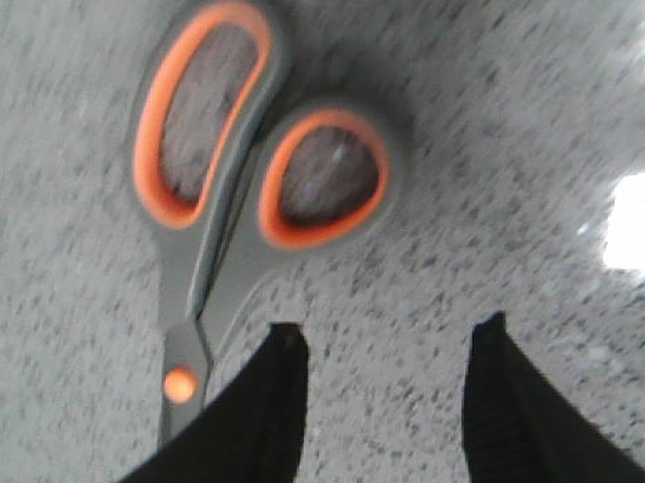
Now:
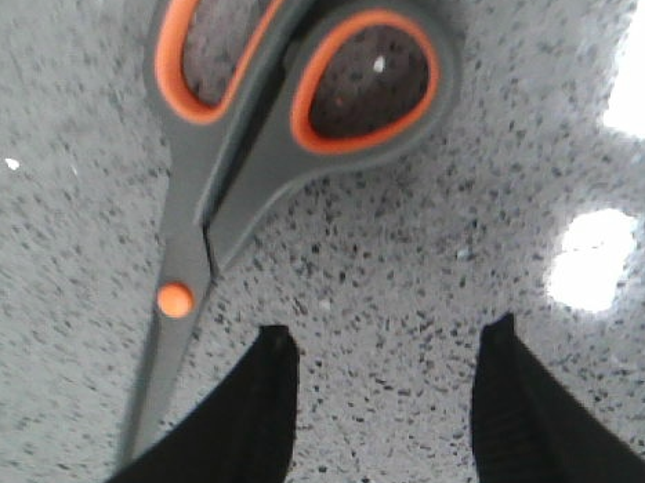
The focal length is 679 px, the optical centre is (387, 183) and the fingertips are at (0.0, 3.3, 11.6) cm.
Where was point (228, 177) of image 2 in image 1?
[212, 270]
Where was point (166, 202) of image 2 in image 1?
[160, 296]
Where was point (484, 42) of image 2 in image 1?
[431, 128]
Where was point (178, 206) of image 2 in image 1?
[171, 301]
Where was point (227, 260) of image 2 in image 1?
[220, 347]
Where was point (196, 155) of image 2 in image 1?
[180, 254]
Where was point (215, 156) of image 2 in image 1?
[197, 254]
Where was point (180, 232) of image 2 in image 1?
[175, 325]
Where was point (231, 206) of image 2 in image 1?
[217, 298]
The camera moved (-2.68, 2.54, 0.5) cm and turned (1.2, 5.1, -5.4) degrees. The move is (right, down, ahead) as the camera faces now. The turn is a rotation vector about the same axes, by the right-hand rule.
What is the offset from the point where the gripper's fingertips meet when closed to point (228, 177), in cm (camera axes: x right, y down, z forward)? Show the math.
Match in image 1: (212, 270)
Lens distortion: small
Corrected for the turn = (212, 270) rotated by (-1.2, -5.1, 5.4) degrees = (137, 267)
Disparity in x = 137 - 228 = -91 px
Pixels from centre = 137 - 387 = -250 px
Depth = (focal length · move right - pixels from centre · move ahead) / disparity = (679 · (-2.68) - (-250) · 0.5) / (-91) = (-1819.72 - (-125)) / (-91) = -1694.72 / (-91) = 18.6 cm
Right of the camera = (x - centre x) · depth / focal length = (228 - 387) · 18.6 / 679 = -4.4 cm
Down from the camera = (y - centre y) · depth / focal length = (177 - 183) · 18.6 / 679 = -0.2 cm
Offset = (right, down, depth) - fingertips = (-4.4, -0.2, 18.6) - (0.0, 3.3, 11.6) = (-4.4, -3.5, 7.0) cm
Would closing now pinch that exact spot? no
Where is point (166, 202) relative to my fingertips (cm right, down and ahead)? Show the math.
Match in image 1: (160, 296)
Lens distortion: small
Corrected for the turn = (160, 296) rotated by (-1.2, -5.1, 5.4) degrees = (79, 289)
Disparity in x = 79 - 166 = -87 px
Pixels from centre = 79 - 387 = -308 px
Depth = (focal length · move right - pixels from centre · move ahead) / disparity = (679 · (-2.68) - (-308) · 0.5) / (-87) = (-1819.72 - (-154)) / (-87) = -1665.72 / (-87) = 19.1 cm
Right of the camera = (x - centre x) · depth / focal length = (166 - 387) · 19.1 / 679 = -6.2 cm
Down from the camera = (y - centre y) · depth / focal length = (202 - 183) · 19.1 / 679 = 0.5 cm
Offset = (right, down, depth) - fingertips = (-6.2, 0.5, 19.1) - (0.0, 3.3, 11.6) = (-6.2, -2.8, 7.5) cm
Would closing now pinch that exact spot? no
